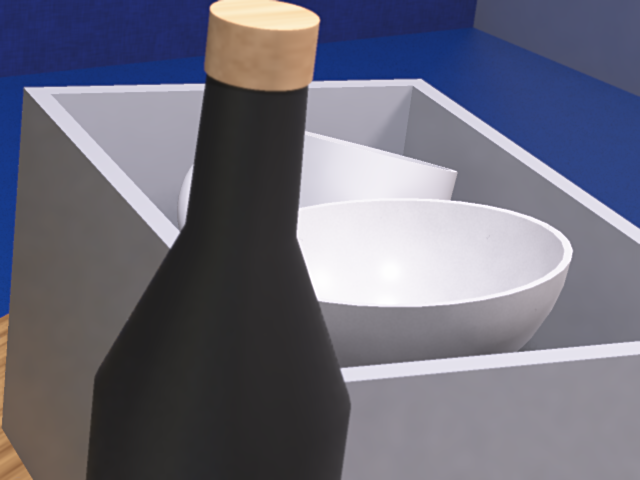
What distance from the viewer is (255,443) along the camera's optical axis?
545mm

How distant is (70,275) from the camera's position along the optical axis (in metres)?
0.827

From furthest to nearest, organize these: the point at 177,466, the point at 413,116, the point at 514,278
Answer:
the point at 413,116 > the point at 514,278 > the point at 177,466

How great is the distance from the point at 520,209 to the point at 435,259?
0.061 m

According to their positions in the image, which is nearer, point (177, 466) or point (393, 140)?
point (177, 466)

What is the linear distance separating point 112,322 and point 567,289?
0.636 feet

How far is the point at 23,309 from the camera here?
891 millimetres

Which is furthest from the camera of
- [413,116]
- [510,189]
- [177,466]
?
[413,116]

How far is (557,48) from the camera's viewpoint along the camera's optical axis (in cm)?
410.5

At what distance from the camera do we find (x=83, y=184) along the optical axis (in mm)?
805

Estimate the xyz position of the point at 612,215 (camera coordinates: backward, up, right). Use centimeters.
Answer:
(-80.8, 1.0, 12.0)

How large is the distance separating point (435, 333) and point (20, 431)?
27.4 centimetres

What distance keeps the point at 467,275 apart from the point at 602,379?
144mm

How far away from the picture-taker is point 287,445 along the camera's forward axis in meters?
0.549

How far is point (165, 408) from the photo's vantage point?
1.792ft

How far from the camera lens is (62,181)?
82.9 centimetres

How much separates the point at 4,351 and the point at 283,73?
1.696ft

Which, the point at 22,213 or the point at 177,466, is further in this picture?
the point at 22,213

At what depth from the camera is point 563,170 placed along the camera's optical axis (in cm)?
346.0

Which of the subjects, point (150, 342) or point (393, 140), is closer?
point (150, 342)

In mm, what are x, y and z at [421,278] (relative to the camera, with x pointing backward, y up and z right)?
(-819, -16, 42)

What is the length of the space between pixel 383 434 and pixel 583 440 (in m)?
0.081

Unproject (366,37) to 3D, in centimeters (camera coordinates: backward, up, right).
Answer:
(-410.6, 42.3, 9.7)
